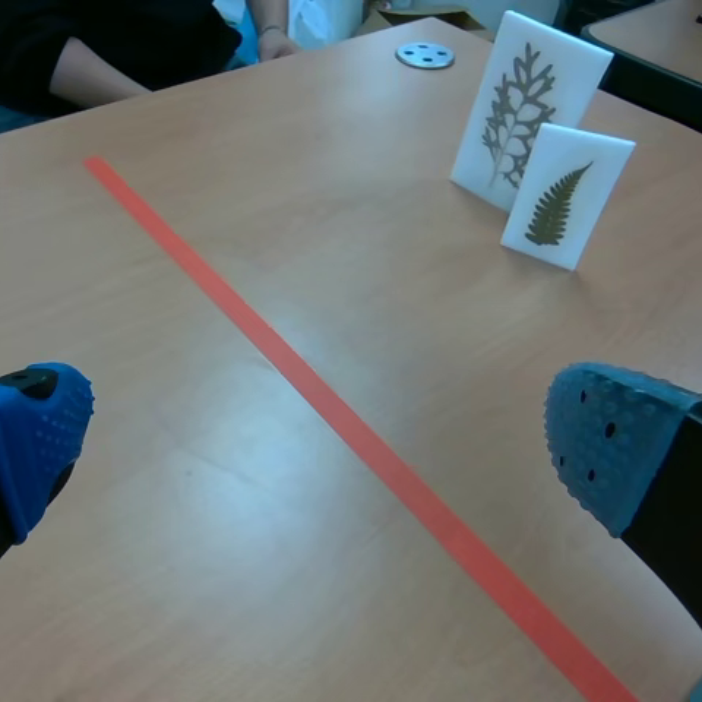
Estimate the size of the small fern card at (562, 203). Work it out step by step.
Real size ≈ 10.6 cm
Endpoints: (542, 258), (589, 132)
Apparent size = √((589 - 542)² + (258 - 132)²) = 134 px
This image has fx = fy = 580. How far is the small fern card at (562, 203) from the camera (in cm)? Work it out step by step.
Distance = focal length · real size / apparent size = 580 · 10.6 / 134 = 45.9 cm
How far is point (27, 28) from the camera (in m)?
0.737
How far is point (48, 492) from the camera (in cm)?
9.8
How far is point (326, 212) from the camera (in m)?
0.512
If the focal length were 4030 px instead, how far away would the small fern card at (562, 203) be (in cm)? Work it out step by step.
Distance = focal length · real size / apparent size = 4030 · 10.6 / 134 = 318.8 cm
